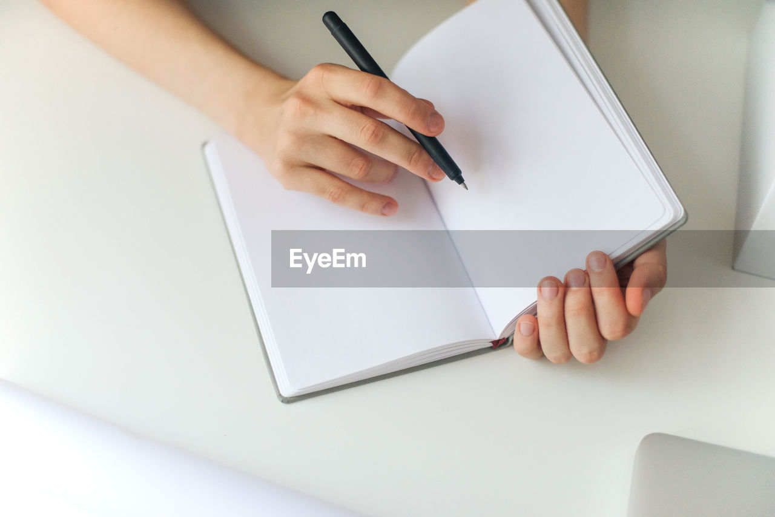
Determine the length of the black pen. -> 13.8cm
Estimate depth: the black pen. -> 47.5cm
